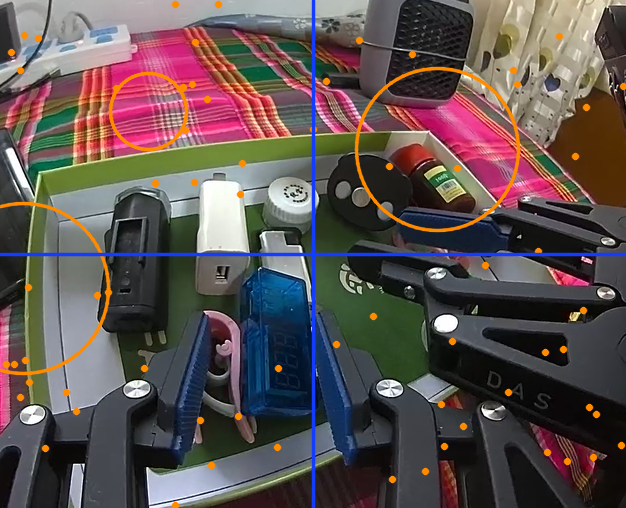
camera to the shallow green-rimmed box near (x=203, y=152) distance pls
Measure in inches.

Approx. 6.4 inches.

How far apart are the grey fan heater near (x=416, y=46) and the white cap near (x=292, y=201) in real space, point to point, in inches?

Approx. 8.4 inches.

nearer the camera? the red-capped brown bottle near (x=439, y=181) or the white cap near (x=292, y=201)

The white cap.

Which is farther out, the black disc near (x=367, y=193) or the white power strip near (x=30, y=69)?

The white power strip.

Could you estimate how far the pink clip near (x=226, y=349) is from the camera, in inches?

Approx. 5.0 inches.

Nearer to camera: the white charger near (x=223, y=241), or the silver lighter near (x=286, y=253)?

The white charger.

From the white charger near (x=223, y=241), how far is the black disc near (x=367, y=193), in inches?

Approx. 3.5 inches.

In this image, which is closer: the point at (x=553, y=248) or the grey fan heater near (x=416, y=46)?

The point at (x=553, y=248).

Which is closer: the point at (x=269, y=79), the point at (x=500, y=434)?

The point at (x=500, y=434).

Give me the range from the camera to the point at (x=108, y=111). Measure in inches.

Approx. 9.0 inches.

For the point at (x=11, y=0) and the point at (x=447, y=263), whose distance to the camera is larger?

The point at (x=11, y=0).

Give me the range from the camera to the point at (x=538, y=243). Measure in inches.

Approx. 5.4 inches.

